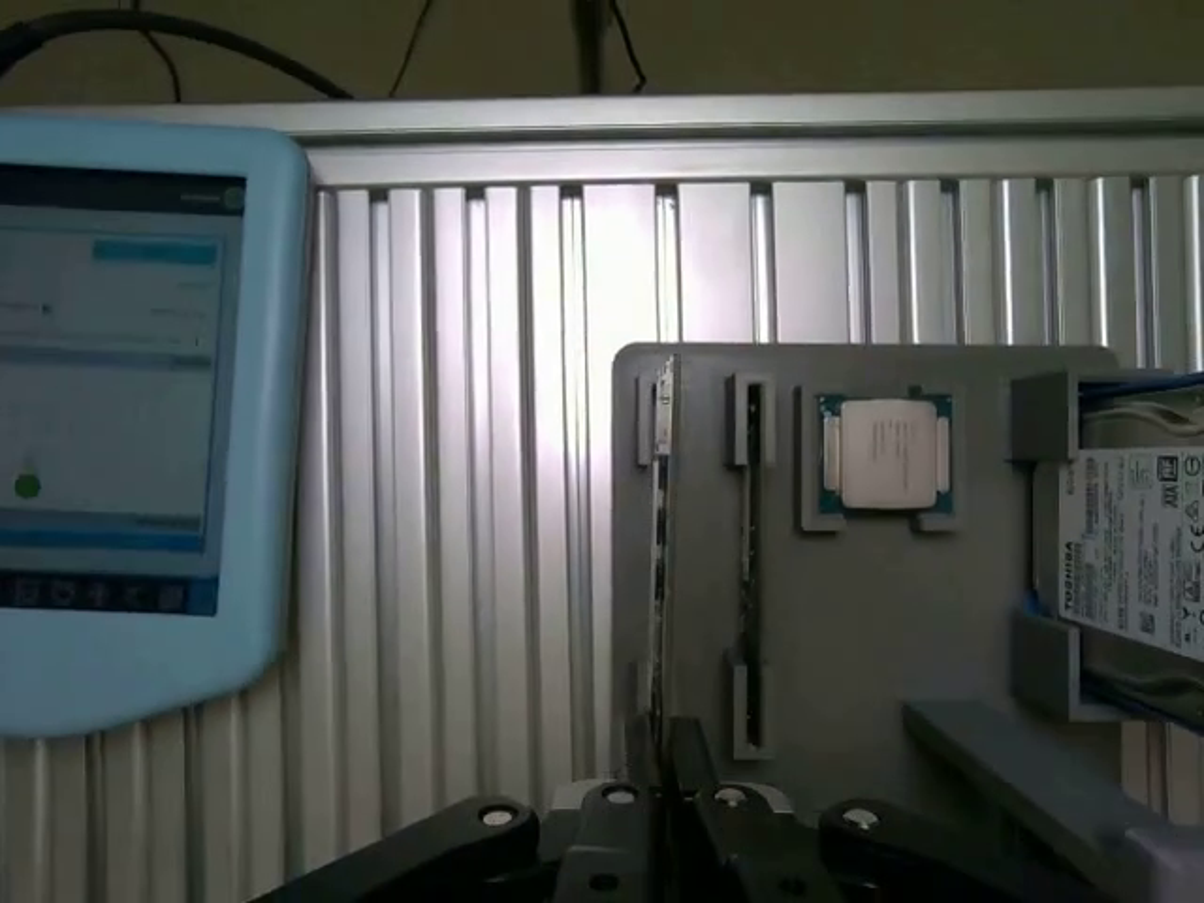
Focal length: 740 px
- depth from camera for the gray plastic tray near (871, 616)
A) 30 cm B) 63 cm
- A) 30 cm
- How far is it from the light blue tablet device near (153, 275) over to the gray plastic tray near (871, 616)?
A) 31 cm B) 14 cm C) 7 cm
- A) 31 cm
